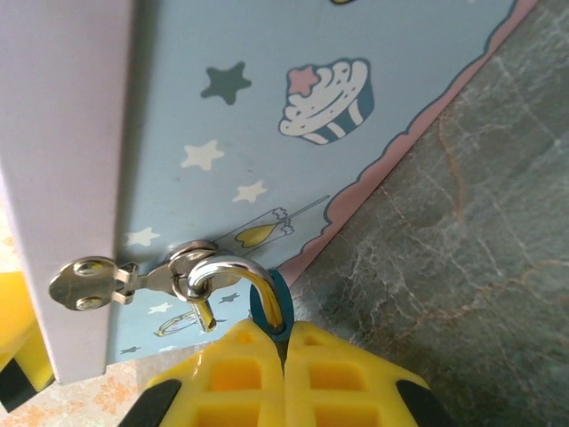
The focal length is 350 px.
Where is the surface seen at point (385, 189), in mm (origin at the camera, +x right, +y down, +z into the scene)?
(24, -5, 86)

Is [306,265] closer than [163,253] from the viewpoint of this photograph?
No

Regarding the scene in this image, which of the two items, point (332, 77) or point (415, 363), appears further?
point (415, 363)

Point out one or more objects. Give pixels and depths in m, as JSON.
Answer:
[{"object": "shackle", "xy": [233, 266], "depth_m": 0.082}, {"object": "padlock", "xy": [270, 308], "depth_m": 0.088}, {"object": "hasp", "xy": [98, 283], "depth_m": 0.078}, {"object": "box", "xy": [267, 133], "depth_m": 0.062}]

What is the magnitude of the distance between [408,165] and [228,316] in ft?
0.291

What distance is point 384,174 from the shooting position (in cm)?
8.4

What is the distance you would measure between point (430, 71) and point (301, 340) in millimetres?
62

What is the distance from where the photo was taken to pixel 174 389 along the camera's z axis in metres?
0.062

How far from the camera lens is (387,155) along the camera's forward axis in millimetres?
78

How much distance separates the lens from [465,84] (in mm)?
67

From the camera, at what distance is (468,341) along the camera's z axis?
68 mm

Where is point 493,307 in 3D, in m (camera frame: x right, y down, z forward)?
(0.038, 0.018, 0.064)

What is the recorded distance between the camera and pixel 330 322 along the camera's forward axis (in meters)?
0.107

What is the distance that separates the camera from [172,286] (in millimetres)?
88

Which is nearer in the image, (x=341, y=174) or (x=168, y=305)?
(x=341, y=174)

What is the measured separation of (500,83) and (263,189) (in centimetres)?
4.9

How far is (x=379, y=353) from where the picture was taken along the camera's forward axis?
0.089 metres

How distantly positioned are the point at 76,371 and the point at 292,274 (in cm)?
8.7
